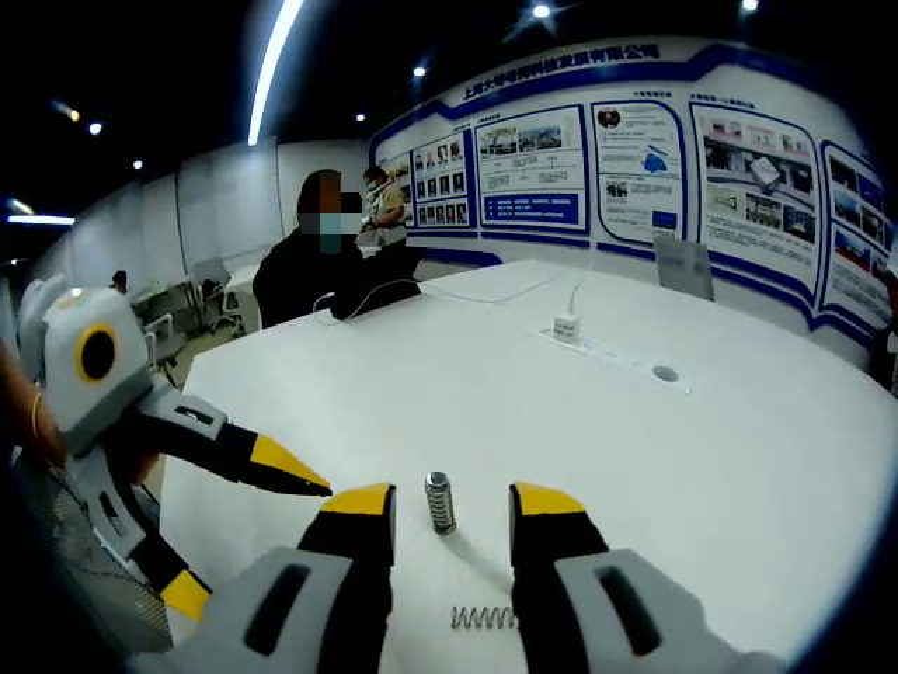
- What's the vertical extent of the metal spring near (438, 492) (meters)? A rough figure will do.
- It's 0.06m tall.
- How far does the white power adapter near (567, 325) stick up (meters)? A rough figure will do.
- It stands 0.04m high.
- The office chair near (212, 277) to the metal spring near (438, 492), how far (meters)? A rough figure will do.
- 4.26m or so.
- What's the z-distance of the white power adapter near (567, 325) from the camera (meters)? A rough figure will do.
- Around 0.42m.
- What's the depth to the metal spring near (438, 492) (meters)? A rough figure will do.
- It's 0.16m away.
